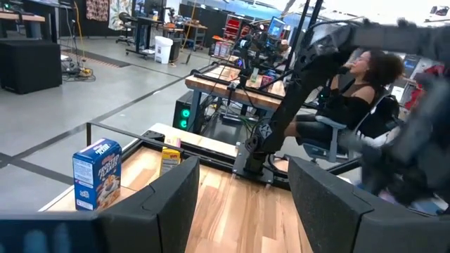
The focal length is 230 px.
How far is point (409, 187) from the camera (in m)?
0.306
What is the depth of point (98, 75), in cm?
388.5
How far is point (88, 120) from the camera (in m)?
2.482
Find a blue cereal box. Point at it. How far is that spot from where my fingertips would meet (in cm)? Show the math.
Where the fingertips would meet: at (247, 168), depth ≈ 11.0 cm
Blue cereal box: at (97, 161), depth ≈ 37.1 cm
Ahead = object depth - fingertip depth = 37.1 - 11.0 = 26.1 cm
Right of the fingertips ≈ -22.2 cm
Down from the fingertips ≈ 3.5 cm
Total distance = sqrt(ahead^2 + right^2 + down^2) = sqrt(26.1^2 + (-22.2)^2 + 3.5^2) = 34.4 cm
